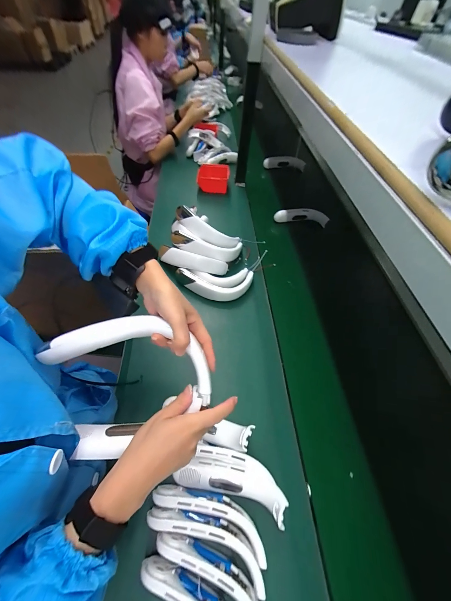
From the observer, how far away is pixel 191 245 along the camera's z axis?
705 millimetres

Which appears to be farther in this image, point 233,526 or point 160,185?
point 160,185

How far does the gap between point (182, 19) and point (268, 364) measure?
1295 mm

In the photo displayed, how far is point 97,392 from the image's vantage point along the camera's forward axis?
0.47 m

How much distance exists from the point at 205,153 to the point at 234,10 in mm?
1006

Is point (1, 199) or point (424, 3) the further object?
point (424, 3)

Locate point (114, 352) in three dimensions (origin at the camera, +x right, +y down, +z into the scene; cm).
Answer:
(-40.1, 18.7, 84.3)

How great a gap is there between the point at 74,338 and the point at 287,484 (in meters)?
0.48

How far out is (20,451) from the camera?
18.5 cm

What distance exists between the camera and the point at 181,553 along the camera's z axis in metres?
0.35

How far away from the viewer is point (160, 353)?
600 millimetres

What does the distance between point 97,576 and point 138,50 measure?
1.49 metres

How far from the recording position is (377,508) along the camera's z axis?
44.9cm

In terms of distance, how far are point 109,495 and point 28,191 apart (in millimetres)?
334

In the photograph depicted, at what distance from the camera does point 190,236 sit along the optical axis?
0.71m

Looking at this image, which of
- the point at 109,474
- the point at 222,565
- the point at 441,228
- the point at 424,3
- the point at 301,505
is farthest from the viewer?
the point at 424,3

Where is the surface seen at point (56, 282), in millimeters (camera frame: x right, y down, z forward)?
(-389, -41, 535)

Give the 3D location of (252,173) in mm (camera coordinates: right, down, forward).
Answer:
(137, -665, 1258)

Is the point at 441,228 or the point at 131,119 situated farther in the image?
the point at 131,119

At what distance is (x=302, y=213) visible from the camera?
0.95 metres

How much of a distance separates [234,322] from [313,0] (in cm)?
91.3

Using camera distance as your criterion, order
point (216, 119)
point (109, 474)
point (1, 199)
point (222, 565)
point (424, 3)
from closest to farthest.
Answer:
point (1, 199) < point (109, 474) < point (222, 565) < point (424, 3) < point (216, 119)

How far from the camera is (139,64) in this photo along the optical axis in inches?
38.73
